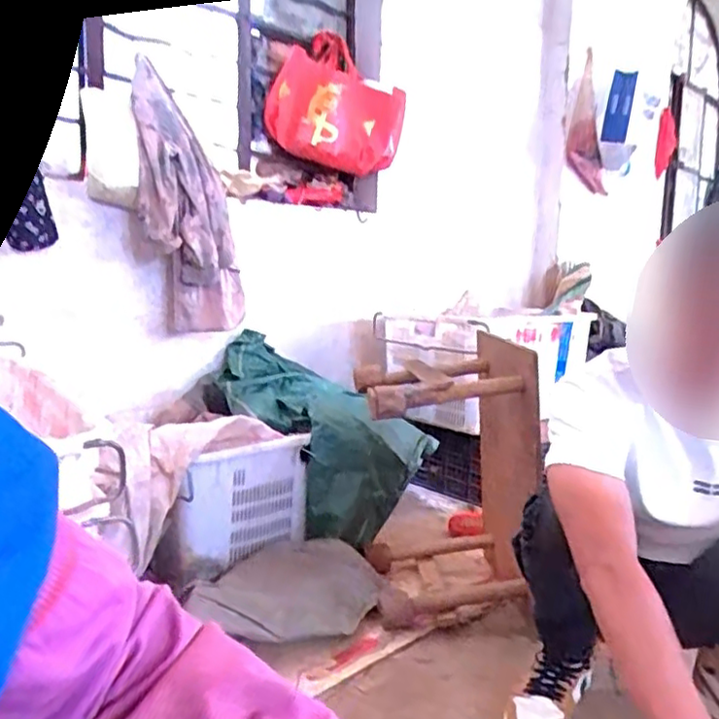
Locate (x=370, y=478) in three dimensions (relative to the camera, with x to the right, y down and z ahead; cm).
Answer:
(2.6, 27.4, 151.3)

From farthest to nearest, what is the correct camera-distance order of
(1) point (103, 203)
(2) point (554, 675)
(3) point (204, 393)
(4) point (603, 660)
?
(3) point (204, 393), (1) point (103, 203), (4) point (603, 660), (2) point (554, 675)

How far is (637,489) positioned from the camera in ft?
3.329

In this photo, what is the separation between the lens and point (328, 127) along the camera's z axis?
1.808 metres

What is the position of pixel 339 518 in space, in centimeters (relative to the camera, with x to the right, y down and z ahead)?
(-4.6, 36.3, 150.2)

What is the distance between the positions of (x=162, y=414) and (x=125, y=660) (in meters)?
1.265

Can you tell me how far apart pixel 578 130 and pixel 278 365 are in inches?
56.23

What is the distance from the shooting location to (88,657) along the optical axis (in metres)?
0.314

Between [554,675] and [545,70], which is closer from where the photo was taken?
[554,675]

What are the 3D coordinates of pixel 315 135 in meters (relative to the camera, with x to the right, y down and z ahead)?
(-0.123, -0.624, 1.829)

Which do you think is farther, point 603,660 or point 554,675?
point 603,660

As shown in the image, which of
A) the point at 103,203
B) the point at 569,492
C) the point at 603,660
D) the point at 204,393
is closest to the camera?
the point at 569,492

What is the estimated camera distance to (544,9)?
2.323 meters

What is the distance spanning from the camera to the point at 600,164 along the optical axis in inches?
94.34

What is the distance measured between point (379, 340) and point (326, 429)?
483 millimetres

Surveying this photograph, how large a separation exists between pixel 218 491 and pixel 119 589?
3.529 feet

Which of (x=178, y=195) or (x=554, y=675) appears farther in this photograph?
(x=178, y=195)

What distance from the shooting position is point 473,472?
1941mm

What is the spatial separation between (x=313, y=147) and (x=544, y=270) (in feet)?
3.312

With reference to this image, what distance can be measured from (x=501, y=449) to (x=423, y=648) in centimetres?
45.7

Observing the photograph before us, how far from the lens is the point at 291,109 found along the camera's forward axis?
180.2 centimetres

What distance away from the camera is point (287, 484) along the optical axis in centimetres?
147.8

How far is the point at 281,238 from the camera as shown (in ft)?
6.171
